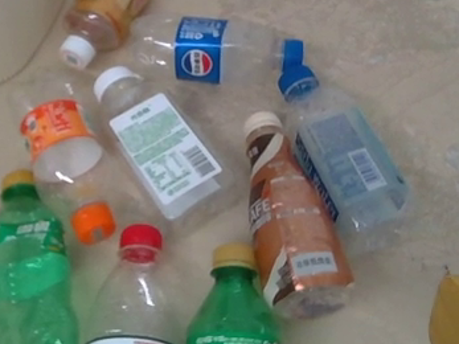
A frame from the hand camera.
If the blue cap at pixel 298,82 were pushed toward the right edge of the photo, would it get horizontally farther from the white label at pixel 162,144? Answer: yes
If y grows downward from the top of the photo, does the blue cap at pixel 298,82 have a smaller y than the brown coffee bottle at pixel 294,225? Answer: yes
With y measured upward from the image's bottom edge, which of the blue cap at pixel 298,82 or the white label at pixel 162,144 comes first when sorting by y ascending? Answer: the white label
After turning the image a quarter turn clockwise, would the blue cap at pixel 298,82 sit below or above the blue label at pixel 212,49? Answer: below
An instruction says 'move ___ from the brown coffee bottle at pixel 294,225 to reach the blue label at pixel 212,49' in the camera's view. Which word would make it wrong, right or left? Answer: right
